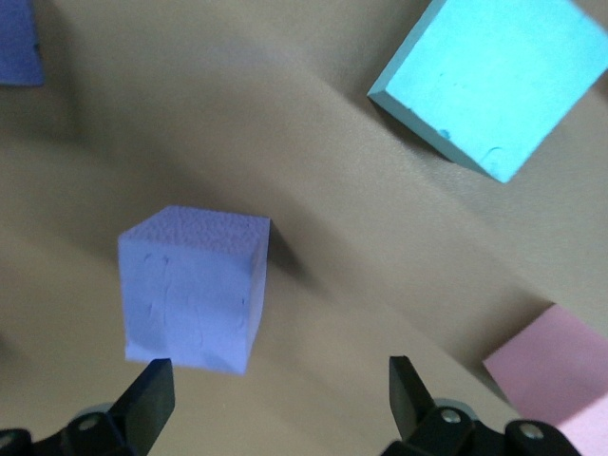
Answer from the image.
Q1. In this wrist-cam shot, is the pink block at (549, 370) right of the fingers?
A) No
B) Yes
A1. B) Yes

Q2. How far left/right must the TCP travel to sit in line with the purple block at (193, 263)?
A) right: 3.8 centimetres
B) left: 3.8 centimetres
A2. B) left: 3.8 centimetres

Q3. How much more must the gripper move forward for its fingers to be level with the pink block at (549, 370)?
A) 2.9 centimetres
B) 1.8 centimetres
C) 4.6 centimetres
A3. A) 2.9 centimetres

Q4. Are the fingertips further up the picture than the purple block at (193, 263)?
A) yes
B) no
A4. B) no

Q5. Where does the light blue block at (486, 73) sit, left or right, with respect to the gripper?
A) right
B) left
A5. A) right

